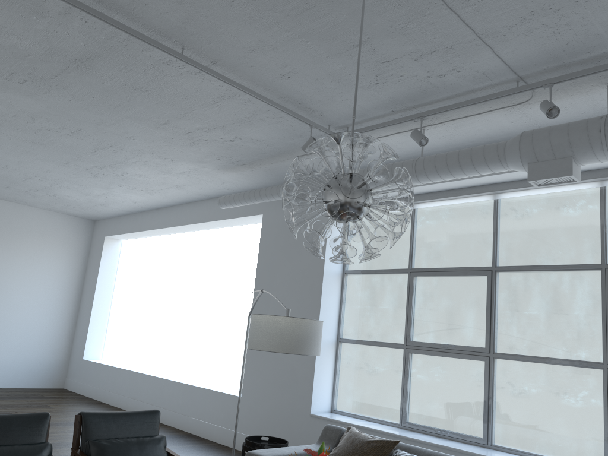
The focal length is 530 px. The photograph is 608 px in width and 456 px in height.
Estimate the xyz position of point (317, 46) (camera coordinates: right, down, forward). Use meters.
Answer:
(0.09, -1.19, 3.44)

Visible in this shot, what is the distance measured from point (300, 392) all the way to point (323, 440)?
1.47m

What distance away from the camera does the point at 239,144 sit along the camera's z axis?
17.7ft

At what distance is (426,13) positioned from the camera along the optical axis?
300cm

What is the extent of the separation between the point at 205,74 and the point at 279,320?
206cm

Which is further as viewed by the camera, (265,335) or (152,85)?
(152,85)

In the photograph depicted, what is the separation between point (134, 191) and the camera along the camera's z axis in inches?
306

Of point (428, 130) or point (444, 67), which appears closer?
point (444, 67)

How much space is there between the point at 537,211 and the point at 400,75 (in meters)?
17.9

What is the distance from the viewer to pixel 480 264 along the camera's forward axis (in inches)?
733

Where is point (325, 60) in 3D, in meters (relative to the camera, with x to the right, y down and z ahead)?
(0.15, -1.15, 3.60)

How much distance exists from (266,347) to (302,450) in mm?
1440

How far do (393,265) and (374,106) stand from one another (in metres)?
12.6

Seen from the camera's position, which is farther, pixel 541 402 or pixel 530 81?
pixel 541 402

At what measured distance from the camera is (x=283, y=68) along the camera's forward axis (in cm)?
377

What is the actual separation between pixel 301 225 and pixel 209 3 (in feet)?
5.54

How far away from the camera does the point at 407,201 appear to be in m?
2.28

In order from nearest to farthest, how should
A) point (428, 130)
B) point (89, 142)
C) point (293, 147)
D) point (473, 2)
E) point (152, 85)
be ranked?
point (473, 2), point (152, 85), point (428, 130), point (293, 147), point (89, 142)

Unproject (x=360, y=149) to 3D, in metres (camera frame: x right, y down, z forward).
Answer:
(0.22, -0.30, 2.03)

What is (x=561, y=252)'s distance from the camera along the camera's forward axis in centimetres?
1933

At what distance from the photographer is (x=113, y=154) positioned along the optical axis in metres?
6.14

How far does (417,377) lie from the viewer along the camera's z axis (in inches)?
628

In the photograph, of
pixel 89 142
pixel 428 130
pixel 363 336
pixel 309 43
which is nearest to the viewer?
pixel 309 43
